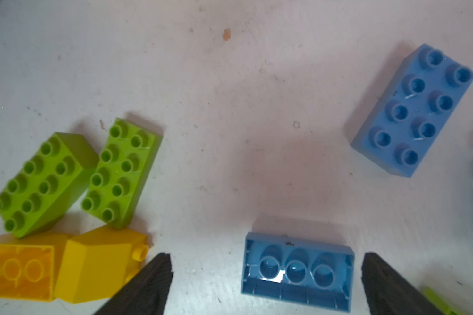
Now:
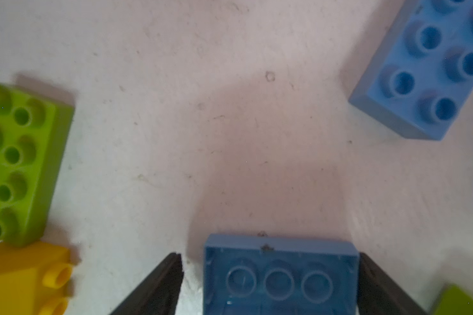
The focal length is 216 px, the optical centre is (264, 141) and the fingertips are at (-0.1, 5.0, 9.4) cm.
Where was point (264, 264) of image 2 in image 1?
[286, 256]
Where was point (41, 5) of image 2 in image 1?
[150, 70]
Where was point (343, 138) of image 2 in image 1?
[346, 171]
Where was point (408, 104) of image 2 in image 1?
[387, 152]
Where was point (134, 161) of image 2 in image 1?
[198, 176]
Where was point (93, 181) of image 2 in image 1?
[168, 188]
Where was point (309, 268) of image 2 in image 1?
[318, 262]
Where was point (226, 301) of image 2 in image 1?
[257, 282]
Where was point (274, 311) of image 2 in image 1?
[291, 293]
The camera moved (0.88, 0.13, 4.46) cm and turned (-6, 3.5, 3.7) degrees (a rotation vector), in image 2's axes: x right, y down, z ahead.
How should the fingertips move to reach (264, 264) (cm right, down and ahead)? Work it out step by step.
In image 1: (286, 256)
Lens distortion: small, but non-square pixels can throw off triangulation
Depth ≈ 9.2 cm
Right of the camera ≈ 0.0 cm
Down from the camera ≈ 4.9 cm
From the fingertips = (right, down, depth) − fingertips = (0.0, 4.9, 9.2) − (-0.1, 5.0, 9.4) = (0.1, -0.1, -0.2) cm
Between the fingers? yes
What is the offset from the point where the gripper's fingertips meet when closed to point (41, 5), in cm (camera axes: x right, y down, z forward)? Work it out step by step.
In image 1: (150, 70)
Lens distortion: small
Corrected for the turn = (150, 70) rotated by (6, -3.5, -3.7) degrees = (122, 49)
Parallax in x = 122 − 41 = 81 px
Pixels from centre = 122 − 264 = -142 px
Depth = (focal length × move right − pixels from centre × move ahead) / parallax = (216 × 0.88 − (-142) × 4.46) / 81 = (190.08 − (-633.32)) / 81 = 823.4 / 81 = 10.2 cm
Right of the camera ≈ -10.5 cm
Down from the camera ≈ -6.1 cm
From the fingertips = (right, down, depth) − fingertips = (-10.5, -6.1, 10.2) − (-0.1, 5.0, 9.4) = (-10.4, -11.1, 0.8) cm
Between the fingers? no
